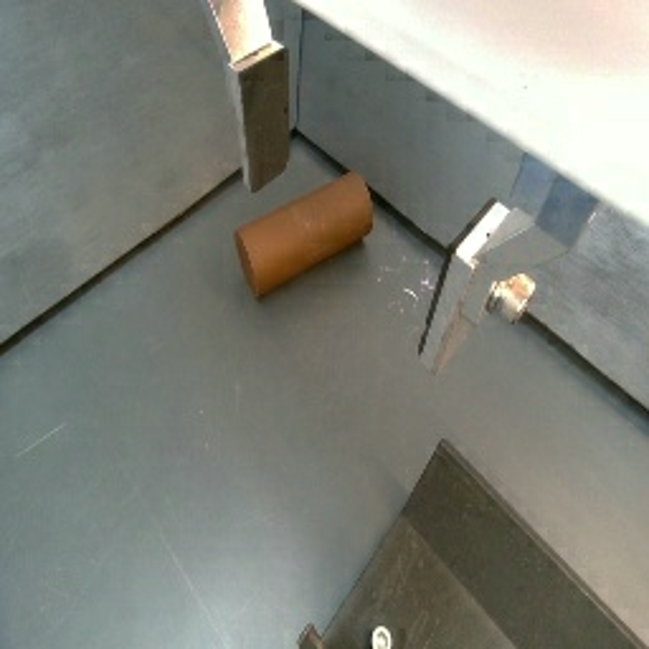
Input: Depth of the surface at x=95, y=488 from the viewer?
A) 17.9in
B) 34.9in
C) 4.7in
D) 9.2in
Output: D) 9.2in
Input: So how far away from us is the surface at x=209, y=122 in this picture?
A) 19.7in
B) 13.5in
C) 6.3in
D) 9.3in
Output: B) 13.5in
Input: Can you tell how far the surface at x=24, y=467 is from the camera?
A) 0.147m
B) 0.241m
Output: B) 0.241m
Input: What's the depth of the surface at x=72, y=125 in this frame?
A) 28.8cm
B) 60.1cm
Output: A) 28.8cm
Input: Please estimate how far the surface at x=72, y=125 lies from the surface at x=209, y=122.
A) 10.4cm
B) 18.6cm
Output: A) 10.4cm
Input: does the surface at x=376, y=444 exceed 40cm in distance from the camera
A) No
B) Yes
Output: A) No
